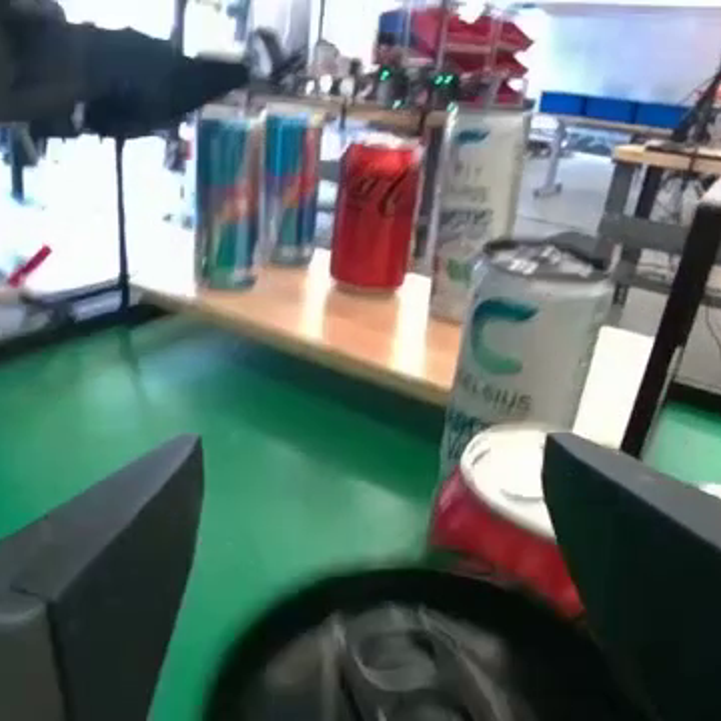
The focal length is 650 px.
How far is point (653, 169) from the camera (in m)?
3.209
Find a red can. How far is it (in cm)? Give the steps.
Location: (381, 163)
Edge pixels: (338, 208), (415, 217)
Size in pixels = √((415 - 338)² + (217 - 208)²) = 78 px
Physical size ≈ 6.3 cm
Depth = focal length · physical size / size in pixels = 650 · 6.3 / 78 = 52.5 cm
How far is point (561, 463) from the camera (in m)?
0.101
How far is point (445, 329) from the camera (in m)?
0.484
